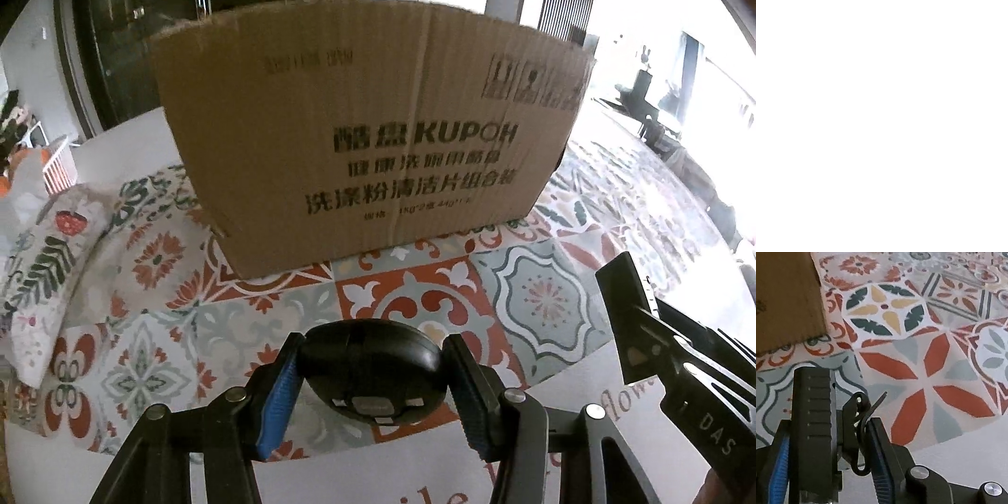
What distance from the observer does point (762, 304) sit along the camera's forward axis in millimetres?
169

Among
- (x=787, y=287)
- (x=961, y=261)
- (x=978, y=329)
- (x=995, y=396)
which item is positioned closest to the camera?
(x=787, y=287)

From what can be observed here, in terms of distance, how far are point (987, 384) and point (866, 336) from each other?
4.50 inches

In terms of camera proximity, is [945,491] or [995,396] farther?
[995,396]

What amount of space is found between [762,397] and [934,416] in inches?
5.25

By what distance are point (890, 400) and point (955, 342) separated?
0.086 metres

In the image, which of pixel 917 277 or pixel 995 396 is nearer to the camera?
pixel 995 396

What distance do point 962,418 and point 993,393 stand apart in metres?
0.037

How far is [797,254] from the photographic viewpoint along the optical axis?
149 millimetres

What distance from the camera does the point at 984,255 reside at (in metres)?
0.335

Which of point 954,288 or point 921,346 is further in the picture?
point 954,288

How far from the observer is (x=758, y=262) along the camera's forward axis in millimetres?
142

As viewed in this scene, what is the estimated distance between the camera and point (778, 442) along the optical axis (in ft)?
0.309

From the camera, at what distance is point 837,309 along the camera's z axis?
250 mm

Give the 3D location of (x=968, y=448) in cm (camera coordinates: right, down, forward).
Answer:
(6.2, 4.9, 16.4)

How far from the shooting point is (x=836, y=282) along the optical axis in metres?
0.281

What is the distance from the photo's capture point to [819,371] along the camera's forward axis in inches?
4.76

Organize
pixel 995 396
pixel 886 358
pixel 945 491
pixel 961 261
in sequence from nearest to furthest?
pixel 945 491 → pixel 995 396 → pixel 886 358 → pixel 961 261

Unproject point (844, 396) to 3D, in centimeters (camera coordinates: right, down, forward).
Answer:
(-2.8, 1.4, 18.8)

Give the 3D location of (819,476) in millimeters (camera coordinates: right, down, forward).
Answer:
(-24, 41, 96)

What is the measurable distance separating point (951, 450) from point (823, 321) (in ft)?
0.481

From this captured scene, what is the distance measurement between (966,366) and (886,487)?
150 mm

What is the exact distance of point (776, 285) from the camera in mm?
162
